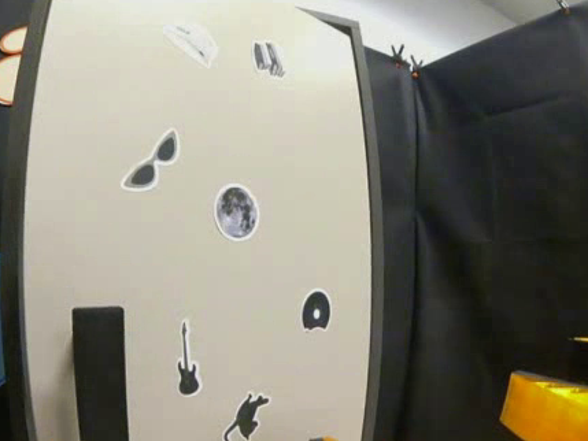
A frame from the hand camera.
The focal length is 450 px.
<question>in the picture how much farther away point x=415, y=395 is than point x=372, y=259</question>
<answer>64.2 cm</answer>
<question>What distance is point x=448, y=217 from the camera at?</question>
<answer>121.9 cm</answer>
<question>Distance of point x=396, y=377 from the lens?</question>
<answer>114.6 cm</answer>
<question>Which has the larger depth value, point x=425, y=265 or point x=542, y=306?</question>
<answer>point x=425, y=265</answer>
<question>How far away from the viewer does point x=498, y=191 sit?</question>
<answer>111.6 cm</answer>
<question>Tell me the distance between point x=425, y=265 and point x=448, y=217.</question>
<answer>17.1 cm</answer>
